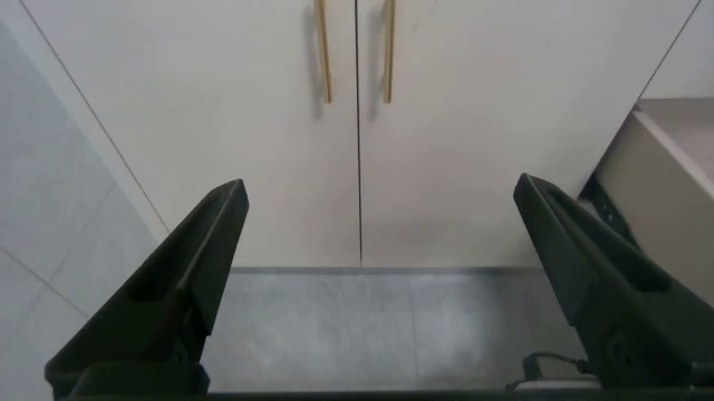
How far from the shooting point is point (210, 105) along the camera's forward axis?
20.23 inches

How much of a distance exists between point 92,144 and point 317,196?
36.6cm

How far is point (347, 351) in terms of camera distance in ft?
2.614

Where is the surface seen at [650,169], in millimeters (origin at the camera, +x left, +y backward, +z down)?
(-432, -521, -50)

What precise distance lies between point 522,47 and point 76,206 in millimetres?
666

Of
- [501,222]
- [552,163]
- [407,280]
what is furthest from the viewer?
[407,280]

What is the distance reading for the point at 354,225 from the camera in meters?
0.721

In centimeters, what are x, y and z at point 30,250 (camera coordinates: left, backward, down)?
(42.4, -46.5, 6.0)

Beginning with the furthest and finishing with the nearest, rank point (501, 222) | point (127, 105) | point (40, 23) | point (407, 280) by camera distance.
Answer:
1. point (407, 280)
2. point (501, 222)
3. point (127, 105)
4. point (40, 23)

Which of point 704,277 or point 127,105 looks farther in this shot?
point 127,105

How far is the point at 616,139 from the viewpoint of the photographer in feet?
1.933

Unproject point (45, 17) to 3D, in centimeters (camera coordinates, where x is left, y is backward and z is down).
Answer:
(36.6, -42.2, -22.1)

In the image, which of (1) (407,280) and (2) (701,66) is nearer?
(2) (701,66)

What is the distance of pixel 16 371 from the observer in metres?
0.448

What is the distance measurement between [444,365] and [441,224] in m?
0.315

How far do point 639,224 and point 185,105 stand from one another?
0.696 m

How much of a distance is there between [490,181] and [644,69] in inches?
10.22

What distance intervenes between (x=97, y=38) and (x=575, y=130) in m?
0.676

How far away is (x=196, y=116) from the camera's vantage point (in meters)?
0.526

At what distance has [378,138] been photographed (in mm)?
564

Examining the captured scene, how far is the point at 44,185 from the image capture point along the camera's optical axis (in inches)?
18.95

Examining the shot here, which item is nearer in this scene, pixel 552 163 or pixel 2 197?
pixel 2 197

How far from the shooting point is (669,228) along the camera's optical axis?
48.9cm
